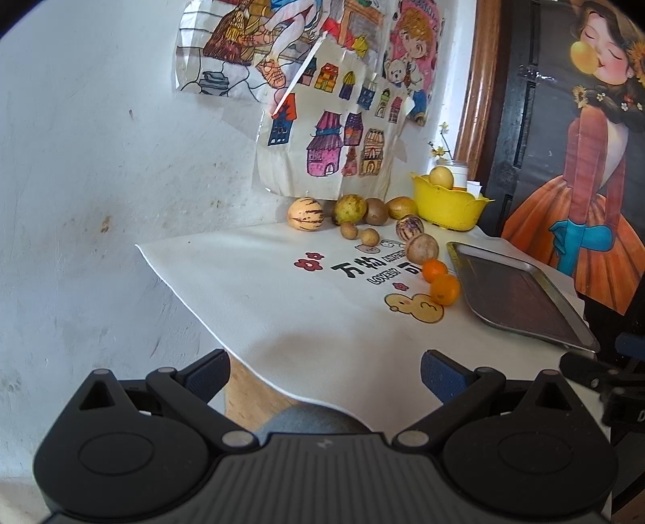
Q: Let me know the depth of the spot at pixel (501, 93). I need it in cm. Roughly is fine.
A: 73 cm
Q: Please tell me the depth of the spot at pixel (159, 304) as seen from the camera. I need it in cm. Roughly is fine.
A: 35 cm
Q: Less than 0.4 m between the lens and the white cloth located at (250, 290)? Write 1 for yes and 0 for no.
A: 1
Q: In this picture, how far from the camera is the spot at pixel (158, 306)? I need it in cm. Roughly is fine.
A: 35 cm
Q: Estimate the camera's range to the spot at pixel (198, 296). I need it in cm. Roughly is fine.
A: 24 cm
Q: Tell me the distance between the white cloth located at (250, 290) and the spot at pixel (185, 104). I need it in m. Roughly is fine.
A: 0.23 m
